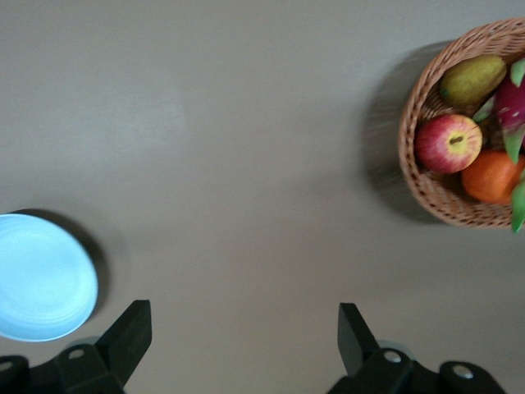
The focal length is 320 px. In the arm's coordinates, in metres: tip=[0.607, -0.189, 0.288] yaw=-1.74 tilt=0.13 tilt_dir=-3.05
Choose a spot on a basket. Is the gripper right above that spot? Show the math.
Basket: pixel (440, 193)
Where the gripper would land: (250, 200)
Gap right in the picture: about 0.251 m
Gap up in the picture: about 0.014 m
Picture right, in the arm's axes = (cos(yaw), sin(yaw)) = (cos(-1.74), sin(-1.74)) = (-0.168, -0.986)
Picture up, in the arm's axes = (-sin(yaw), cos(yaw)) = (0.986, -0.168)
Move = gap right * picture right + gap up * picture up = 0.251 * (-0.168, -0.986) + 0.014 * (0.986, -0.168) = (-0.028, -0.250) m
Target = tip + move = (0.607, -0.189) + (-0.028, -0.250) = (0.579, -0.439) m
Length of the move = sqrt((-0.028)^2 + (-0.250)^2) = 0.252 m
Lined up (within 0.02 m)? 0.252 >= 0.02, so no
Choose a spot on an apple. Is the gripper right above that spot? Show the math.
Apple: pixel (449, 141)
Where the gripper would land: (250, 200)
Gap right in the picture: about 0.231 m
Gap up in the picture: about 0.082 m
Picture right, in the arm's axes = (cos(yaw), sin(yaw)) = (cos(-1.74), sin(-1.74)) = (-0.168, -0.986)
Picture up, in the arm's axes = (-sin(yaw), cos(yaw)) = (0.986, -0.168)
Move = gap right * picture right + gap up * picture up = 0.231 * (-0.168, -0.986) + 0.082 * (0.986, -0.168) = (0.042, -0.242) m
Target = tip + move = (0.607, -0.189) + (0.042, -0.242) = (0.649, -0.431) m
Length of the move = sqrt(0.042^2 + (-0.242)^2) = 0.246 m
Lined up (within 0.02 m)? 0.246 >= 0.02, so no
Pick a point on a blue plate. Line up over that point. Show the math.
Blue plate: pixel (47, 275)
Where the gripper would land: (250, 200)
Gap right in the picture: about -0.304 m
Gap up in the picture: about -0.106 m
Picture right, in the arm's axes = (cos(yaw), sin(yaw)) = (cos(-1.74), sin(-1.74)) = (-0.168, -0.986)
Picture up, in the arm's axes = (-sin(yaw), cos(yaw)) = (0.986, -0.168)
Move = gap right * picture right + gap up * picture up = -0.304 * (-0.168, -0.986) + (-0.106) * (0.986, -0.168) = (-0.053, 0.318) m
Target = tip + move = (0.607, -0.189) + (-0.053, 0.318) = (0.554, 0.129) m
Length of the move = sqrt((-0.053)^2 + 0.318^2) = 0.322 m
Lined up already (within 0.02 m)? 0.322 >= 0.02, so no
